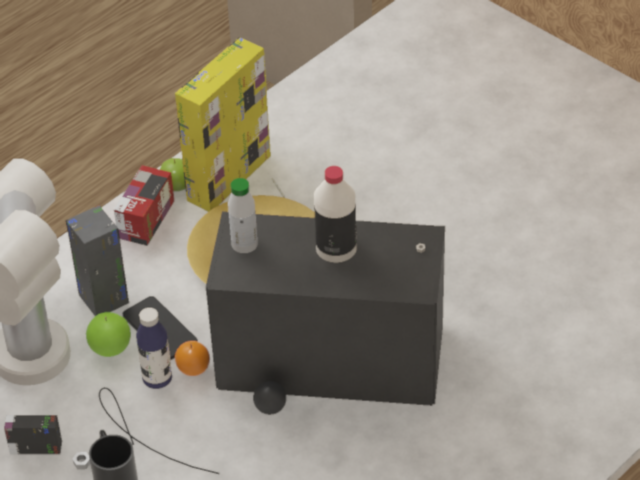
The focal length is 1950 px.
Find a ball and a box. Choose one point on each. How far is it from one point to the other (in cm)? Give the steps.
Ball: at (269, 397), depth ≈ 325.9 cm
Box: at (223, 123), depth ≈ 353.9 cm
Offset in the image plane ≈ 48.3 cm
Depth offset = 353.9 - 325.9 = 28.0 cm
Distance = √(offset in the image plane² + depth offset²) = √(48.3² + 28.0²) = 55.8 cm
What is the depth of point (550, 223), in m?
3.594
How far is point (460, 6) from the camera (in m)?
4.040
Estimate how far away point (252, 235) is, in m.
3.190
